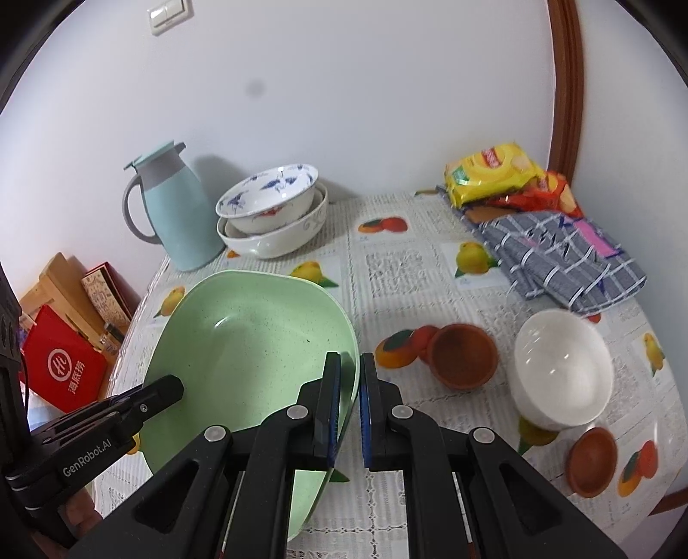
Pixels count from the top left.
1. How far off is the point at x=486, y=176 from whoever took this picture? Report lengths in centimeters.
That's 37.7 cm.
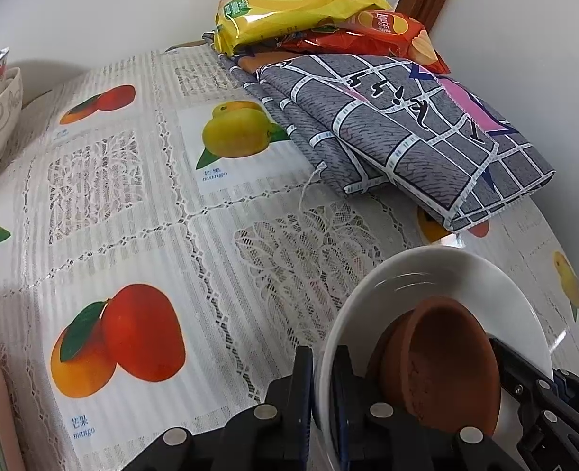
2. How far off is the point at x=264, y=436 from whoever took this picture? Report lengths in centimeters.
That's 6.4 cm.
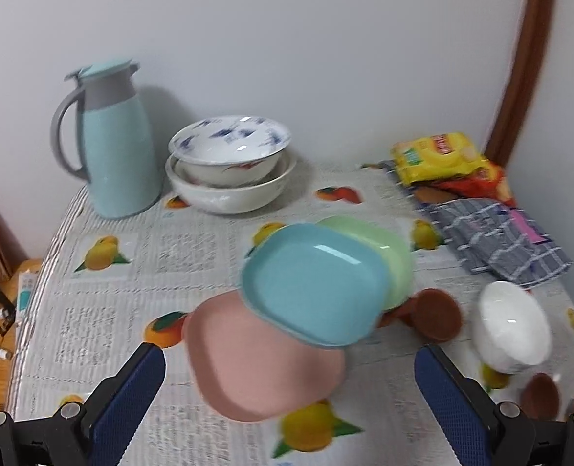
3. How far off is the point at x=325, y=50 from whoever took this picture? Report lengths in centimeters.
That's 46.6 cm.
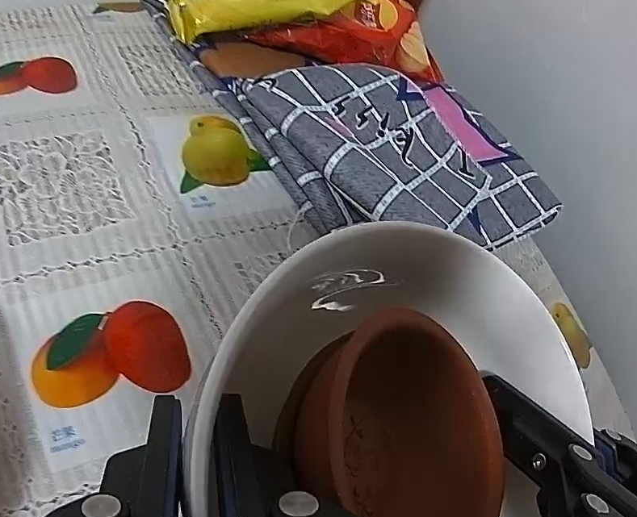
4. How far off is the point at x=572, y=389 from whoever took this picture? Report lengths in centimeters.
That's 13.6 cm.
